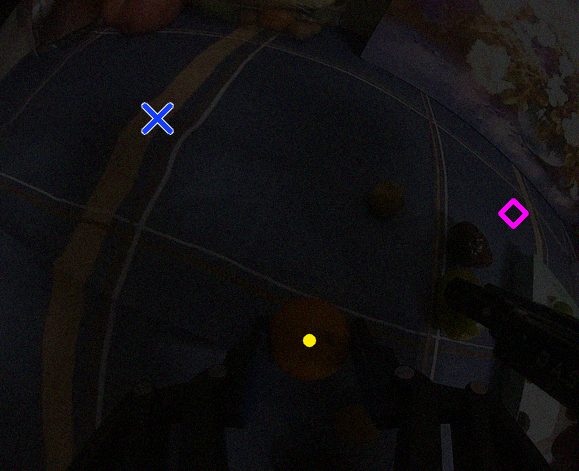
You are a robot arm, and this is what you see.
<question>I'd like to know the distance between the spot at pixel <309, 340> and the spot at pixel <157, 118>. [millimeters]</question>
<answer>169 millimetres.</answer>
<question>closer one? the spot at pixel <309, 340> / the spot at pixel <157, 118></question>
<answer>The spot at pixel <309, 340>.</answer>
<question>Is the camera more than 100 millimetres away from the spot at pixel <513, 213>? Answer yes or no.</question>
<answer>Yes.</answer>
